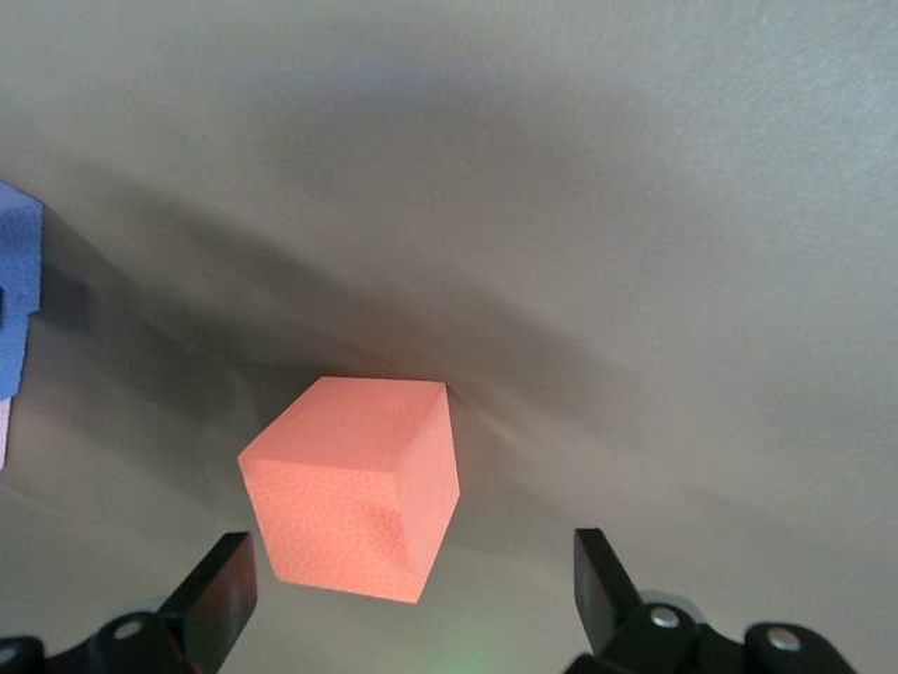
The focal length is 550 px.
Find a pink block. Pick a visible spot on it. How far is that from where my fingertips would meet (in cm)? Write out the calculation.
Where the fingertips would meet: pixel (416, 537), depth ≈ 16.4 cm
Pink block: pixel (351, 476), depth ≈ 17.3 cm
Forward = object depth − fingertip depth = 17.3 − 16.4 = 0.9 cm
Right of the fingertips ≈ -2.1 cm
Down from the fingertips ≈ -1.6 cm
Distance = √(forward² + right² + down²) = √(0.9² + (-2.1)² + (-1.6)²) = 2.8 cm
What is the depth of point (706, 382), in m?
0.192
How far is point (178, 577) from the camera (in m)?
0.332
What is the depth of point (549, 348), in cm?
20.4
